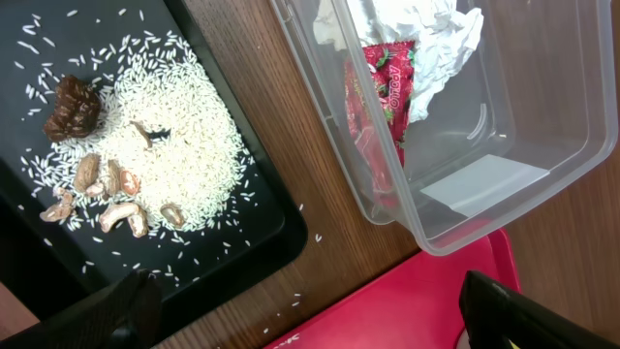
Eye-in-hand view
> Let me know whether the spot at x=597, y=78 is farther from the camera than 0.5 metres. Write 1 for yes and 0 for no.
0
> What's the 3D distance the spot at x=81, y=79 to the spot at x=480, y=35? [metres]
0.342
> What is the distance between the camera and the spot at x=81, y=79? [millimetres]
217
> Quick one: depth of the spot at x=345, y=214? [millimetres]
303
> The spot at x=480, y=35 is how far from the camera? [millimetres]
301
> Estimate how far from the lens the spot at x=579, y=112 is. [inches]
9.8
